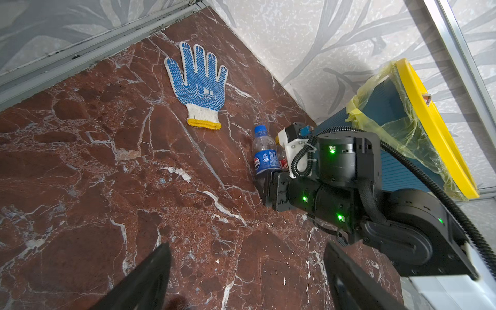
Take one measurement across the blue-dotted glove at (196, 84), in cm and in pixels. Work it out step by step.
Physical size ≈ 12.6 cm
Opposite edges: (171, 82), (224, 88)
Size in the image = √((224 − 171)² + (88 − 82)²) = 53 px
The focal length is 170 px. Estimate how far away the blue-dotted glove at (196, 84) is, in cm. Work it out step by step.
Depth = focal length × physical size / size in the image = 170 × 12.6 / 53 = 40.4 cm
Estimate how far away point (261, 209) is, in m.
0.398
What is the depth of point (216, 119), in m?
0.398
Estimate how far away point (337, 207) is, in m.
0.229
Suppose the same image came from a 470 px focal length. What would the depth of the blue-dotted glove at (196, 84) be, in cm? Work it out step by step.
Depth = focal length × physical size / size in the image = 470 × 12.6 / 53 = 111.7 cm
